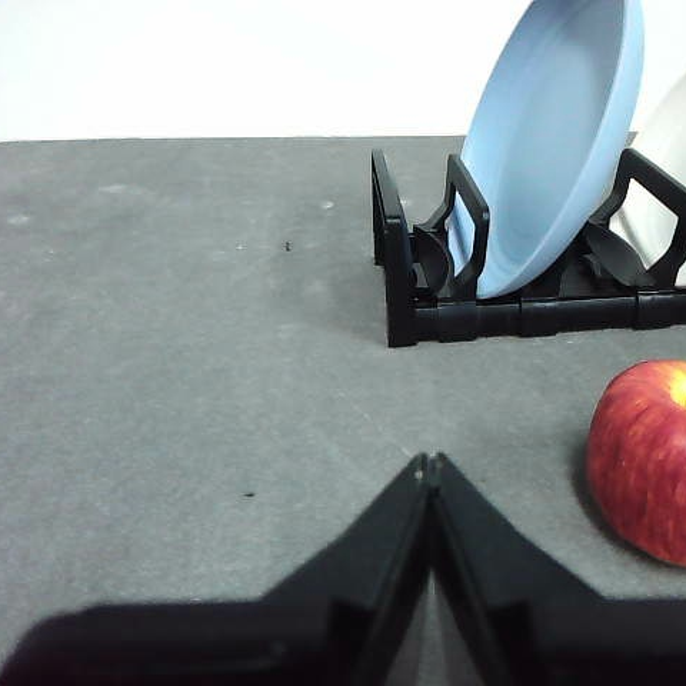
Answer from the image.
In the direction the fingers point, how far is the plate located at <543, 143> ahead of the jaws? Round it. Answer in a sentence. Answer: Only counting the approach direction, the plate located at <543, 143> is forward of the fingertip plane by 12 inches.
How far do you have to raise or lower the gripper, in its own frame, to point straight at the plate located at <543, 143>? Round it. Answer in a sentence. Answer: The TCP, moving up or down in the gripper's frame to center on the plate located at <543, 143>, needs to go 2 inches up.
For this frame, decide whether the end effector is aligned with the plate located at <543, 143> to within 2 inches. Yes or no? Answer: No
